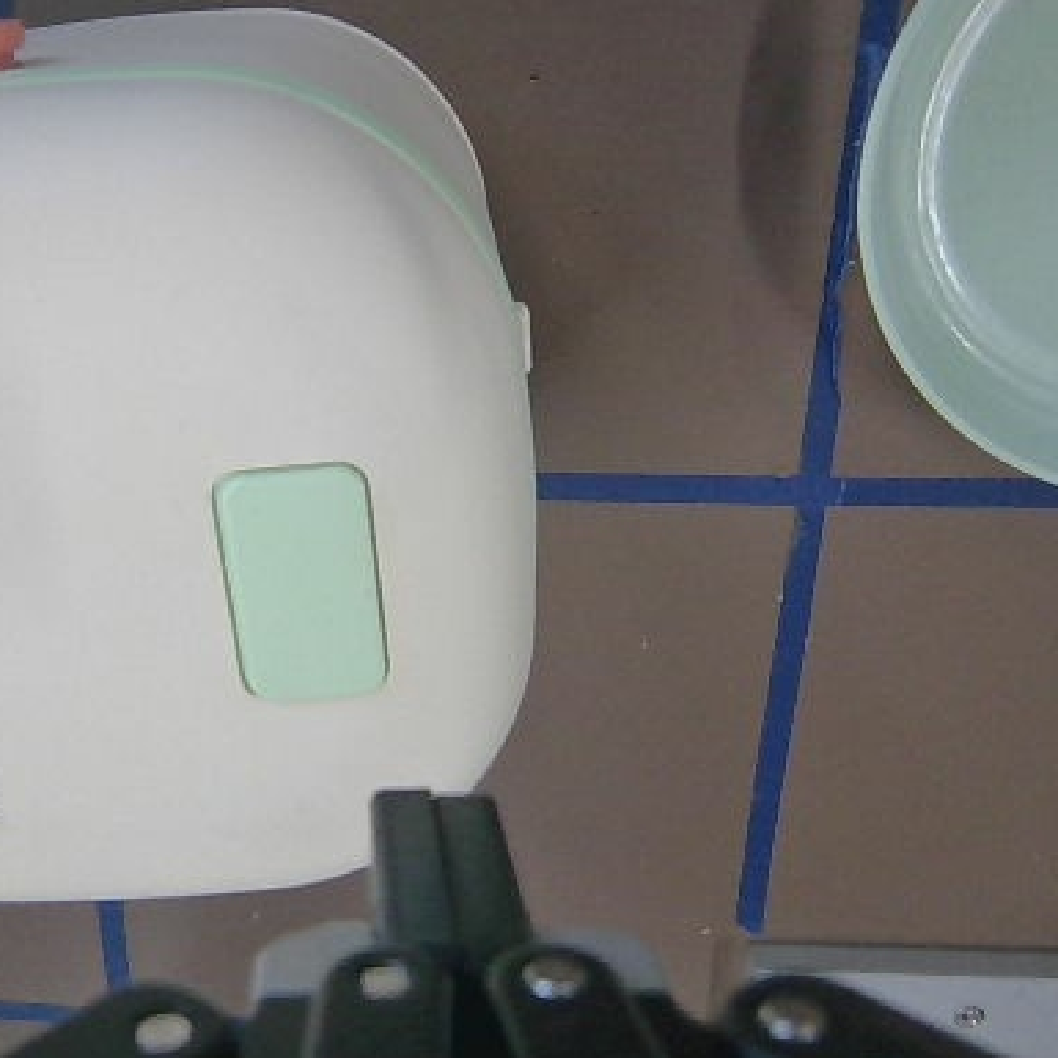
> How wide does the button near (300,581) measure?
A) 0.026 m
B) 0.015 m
A) 0.026 m
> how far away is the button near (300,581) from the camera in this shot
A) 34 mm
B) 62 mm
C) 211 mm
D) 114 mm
C) 211 mm
